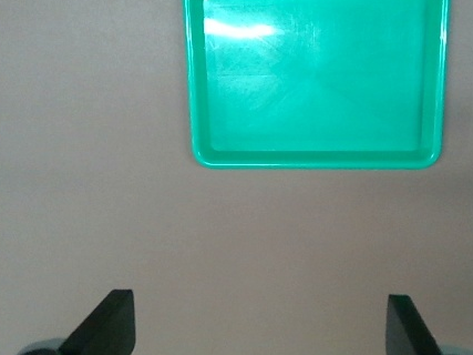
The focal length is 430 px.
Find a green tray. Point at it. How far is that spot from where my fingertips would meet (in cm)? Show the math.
Where the fingertips would meet: at (261, 319), depth ≈ 16.4 cm
Green tray: at (318, 68), depth ≈ 58.3 cm
Ahead = object depth - fingertip depth = 58.3 - 16.4 = 41.9 cm
Right of the fingertips ≈ 5.1 cm
Down from the fingertips ≈ -18.2 cm
Total distance = √(ahead² + right² + down²) = √(41.9² + 5.1² + (-18.2)²) = 46.0 cm
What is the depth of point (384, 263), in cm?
64.1
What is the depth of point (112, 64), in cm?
60.1
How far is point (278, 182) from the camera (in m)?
0.623
